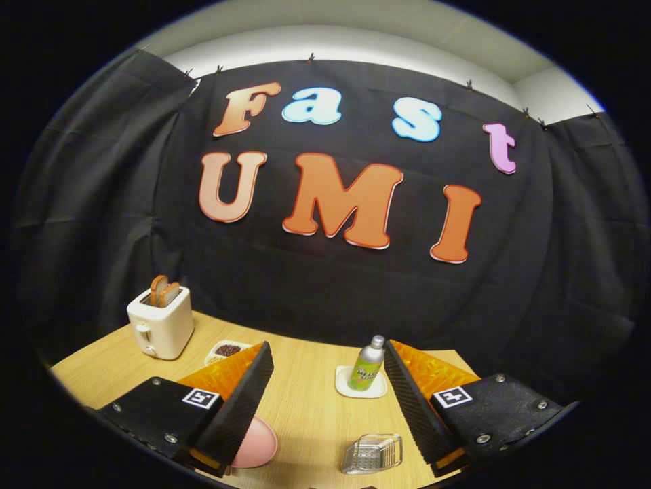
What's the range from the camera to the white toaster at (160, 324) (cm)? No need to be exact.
38 centimetres
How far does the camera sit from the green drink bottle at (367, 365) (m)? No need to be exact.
0.41 metres
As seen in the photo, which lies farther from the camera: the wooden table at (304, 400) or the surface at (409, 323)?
The surface at (409, 323)
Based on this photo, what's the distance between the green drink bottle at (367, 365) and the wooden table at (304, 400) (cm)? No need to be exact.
18 centimetres
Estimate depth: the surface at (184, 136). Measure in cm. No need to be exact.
77 centimetres
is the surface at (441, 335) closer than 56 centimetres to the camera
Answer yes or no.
No
